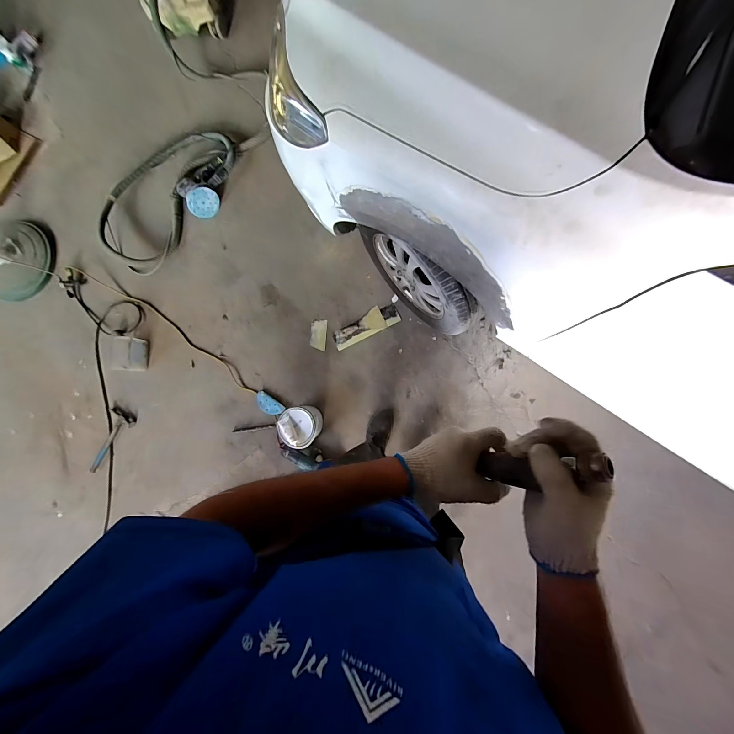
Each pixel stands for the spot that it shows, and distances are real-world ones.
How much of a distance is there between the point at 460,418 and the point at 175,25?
2290 mm

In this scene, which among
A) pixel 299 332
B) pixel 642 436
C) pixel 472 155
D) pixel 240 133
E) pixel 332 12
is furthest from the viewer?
pixel 240 133

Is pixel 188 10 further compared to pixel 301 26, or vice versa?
pixel 188 10

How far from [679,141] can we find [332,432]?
124.3cm

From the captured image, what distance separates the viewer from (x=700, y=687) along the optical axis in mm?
1211

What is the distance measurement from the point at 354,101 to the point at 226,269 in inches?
40.51

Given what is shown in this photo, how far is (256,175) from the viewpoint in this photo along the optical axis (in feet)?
5.021

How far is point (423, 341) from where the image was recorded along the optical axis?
136.4 centimetres

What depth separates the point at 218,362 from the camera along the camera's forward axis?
1.418 meters

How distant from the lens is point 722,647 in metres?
1.197

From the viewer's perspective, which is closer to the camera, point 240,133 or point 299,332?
point 299,332

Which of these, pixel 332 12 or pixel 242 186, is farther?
pixel 242 186

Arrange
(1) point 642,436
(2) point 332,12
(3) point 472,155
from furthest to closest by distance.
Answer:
(1) point 642,436 → (2) point 332,12 → (3) point 472,155

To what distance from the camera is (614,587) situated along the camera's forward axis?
1228 millimetres

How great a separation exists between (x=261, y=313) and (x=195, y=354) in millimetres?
359

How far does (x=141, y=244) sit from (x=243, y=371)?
0.789 meters

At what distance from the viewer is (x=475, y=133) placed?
0.562 m

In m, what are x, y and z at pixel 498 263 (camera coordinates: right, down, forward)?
(0.283, -0.223, 0.673)

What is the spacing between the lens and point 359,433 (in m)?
1.346

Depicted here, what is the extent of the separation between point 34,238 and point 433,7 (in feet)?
6.224

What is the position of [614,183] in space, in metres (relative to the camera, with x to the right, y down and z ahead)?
(0.383, -0.285, 0.486)

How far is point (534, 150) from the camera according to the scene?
0.530m

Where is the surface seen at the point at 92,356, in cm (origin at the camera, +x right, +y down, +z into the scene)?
(-128.7, -4.8, 147.1)
